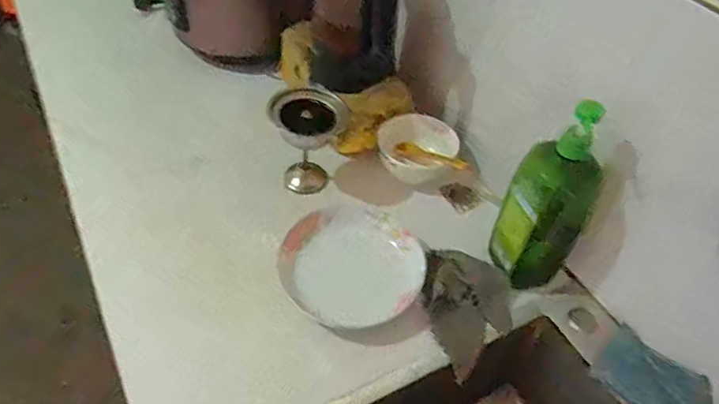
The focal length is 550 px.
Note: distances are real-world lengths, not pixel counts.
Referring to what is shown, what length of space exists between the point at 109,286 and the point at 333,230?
1.020ft

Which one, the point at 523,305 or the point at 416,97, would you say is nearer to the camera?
the point at 523,305

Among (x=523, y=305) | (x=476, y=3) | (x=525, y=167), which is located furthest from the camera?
(x=476, y=3)

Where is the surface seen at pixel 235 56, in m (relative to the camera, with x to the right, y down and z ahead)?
(-0.241, -0.283, 1.069)

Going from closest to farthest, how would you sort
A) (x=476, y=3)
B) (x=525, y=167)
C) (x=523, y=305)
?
1. (x=525, y=167)
2. (x=523, y=305)
3. (x=476, y=3)

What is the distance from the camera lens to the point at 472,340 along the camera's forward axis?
2.289ft

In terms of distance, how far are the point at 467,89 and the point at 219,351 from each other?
1.757 ft

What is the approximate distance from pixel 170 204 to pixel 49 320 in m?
1.018

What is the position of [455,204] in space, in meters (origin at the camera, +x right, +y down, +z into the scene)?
(0.149, 0.004, 0.849)

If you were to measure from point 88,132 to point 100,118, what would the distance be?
6.0 centimetres

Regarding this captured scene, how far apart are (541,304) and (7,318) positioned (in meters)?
1.495

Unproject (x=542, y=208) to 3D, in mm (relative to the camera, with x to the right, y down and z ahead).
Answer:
(219, 8, 654)

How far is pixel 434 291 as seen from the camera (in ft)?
2.343

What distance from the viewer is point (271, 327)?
2.323 feet

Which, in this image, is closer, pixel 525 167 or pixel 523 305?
pixel 525 167

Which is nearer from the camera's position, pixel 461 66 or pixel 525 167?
pixel 525 167

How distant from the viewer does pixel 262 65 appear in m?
1.090

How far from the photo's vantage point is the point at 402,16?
2.949 ft

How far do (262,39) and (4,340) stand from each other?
1.148 meters

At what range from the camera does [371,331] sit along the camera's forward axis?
0.694 m

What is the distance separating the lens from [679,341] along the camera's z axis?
0.739 metres

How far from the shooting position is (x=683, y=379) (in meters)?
0.649

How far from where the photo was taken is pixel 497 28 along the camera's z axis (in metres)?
0.821
